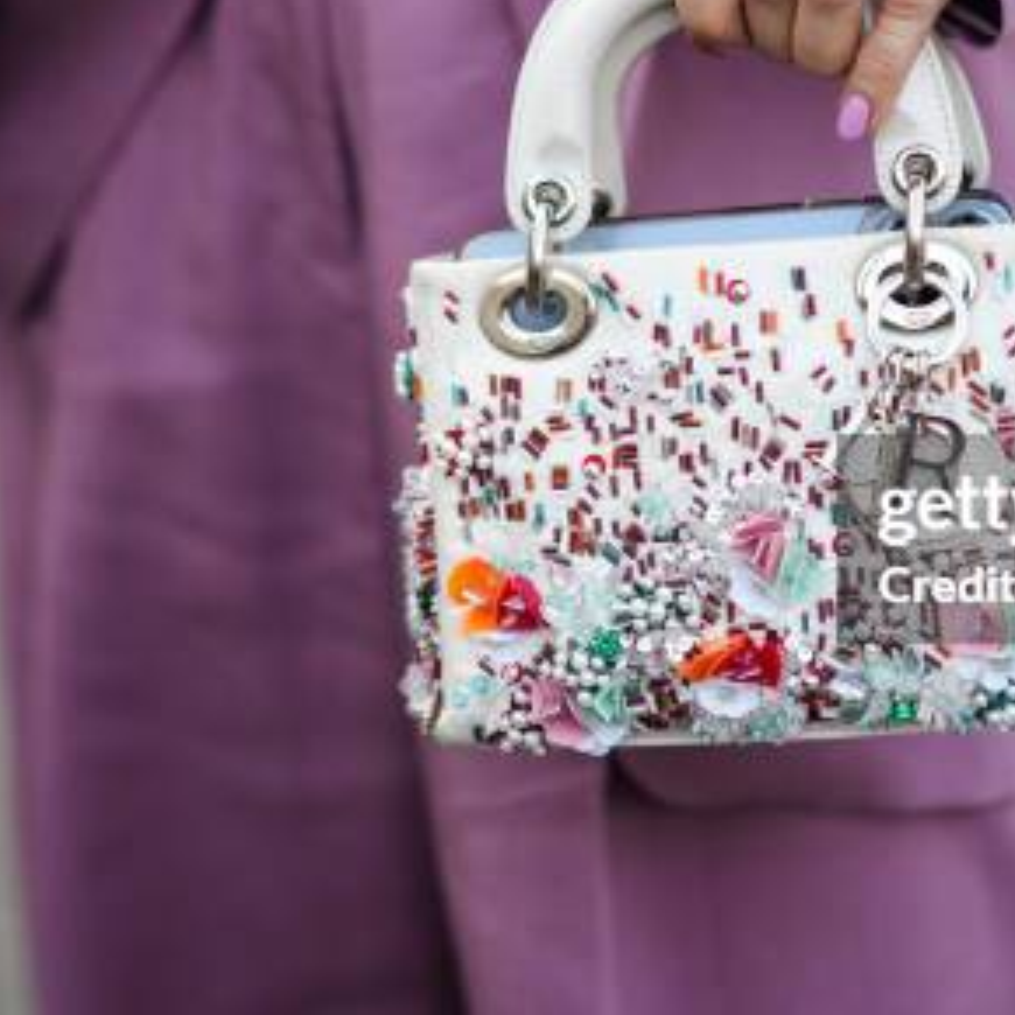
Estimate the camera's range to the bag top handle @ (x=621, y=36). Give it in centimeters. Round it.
approximately 106 centimeters
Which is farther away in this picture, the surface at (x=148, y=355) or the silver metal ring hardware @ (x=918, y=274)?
the surface at (x=148, y=355)
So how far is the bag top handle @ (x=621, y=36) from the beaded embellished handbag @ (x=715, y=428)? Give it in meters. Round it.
approximately 0.11 meters
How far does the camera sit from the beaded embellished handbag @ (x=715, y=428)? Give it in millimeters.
approximately 1026 millimeters
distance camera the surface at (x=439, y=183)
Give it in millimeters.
approximately 1173 millimeters
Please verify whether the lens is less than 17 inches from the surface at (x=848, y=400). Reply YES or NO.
NO
